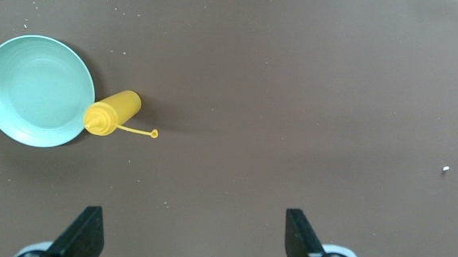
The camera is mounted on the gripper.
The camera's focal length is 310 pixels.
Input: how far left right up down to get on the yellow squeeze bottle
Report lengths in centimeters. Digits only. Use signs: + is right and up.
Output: -13.6, 1.3
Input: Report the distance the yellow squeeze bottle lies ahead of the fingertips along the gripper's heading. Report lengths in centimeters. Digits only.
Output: 26.0
